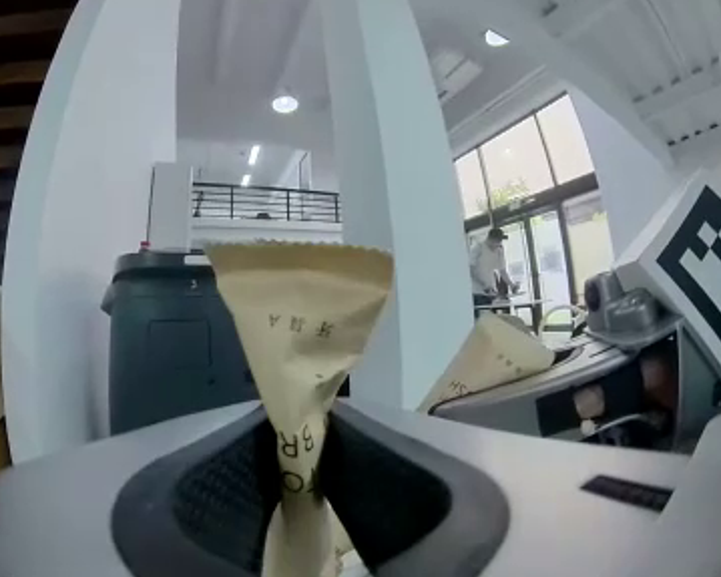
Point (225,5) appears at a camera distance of 286.0 centimetres.
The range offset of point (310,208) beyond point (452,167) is 575.7 centimetres.
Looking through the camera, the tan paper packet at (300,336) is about 8.0 centimetres away.
